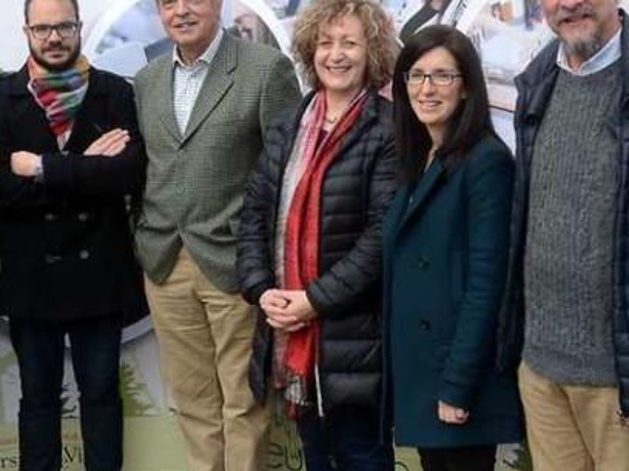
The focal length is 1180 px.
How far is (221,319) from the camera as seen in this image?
3.79 m

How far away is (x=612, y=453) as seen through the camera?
265 centimetres

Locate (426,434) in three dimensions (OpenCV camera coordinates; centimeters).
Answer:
(28, 51, 299)

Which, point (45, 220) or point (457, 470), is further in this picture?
point (45, 220)

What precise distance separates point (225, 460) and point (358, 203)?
3.89 ft

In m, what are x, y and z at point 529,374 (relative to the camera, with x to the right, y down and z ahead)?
(0.51, 0.33, 2.80)

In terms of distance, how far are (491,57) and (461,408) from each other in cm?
113

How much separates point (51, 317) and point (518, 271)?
5.37 feet

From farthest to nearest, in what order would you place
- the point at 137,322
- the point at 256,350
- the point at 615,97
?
the point at 137,322 > the point at 256,350 > the point at 615,97

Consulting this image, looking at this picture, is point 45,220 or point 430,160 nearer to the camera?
point 430,160

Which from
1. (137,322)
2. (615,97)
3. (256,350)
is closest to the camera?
(615,97)

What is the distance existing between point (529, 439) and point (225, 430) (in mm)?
1338

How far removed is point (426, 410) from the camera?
9.82 ft

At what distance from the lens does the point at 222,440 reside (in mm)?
4039

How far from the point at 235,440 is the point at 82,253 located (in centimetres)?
79

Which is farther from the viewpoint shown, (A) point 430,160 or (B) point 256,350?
(B) point 256,350

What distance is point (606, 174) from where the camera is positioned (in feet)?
8.44

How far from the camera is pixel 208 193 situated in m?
3.71

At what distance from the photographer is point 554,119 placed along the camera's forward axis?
270 cm

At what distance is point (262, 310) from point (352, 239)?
37cm

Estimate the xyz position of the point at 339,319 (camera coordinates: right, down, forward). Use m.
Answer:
(0.07, 0.23, 3.25)

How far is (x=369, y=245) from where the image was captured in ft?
10.4

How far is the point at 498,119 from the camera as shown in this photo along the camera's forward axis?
3501mm
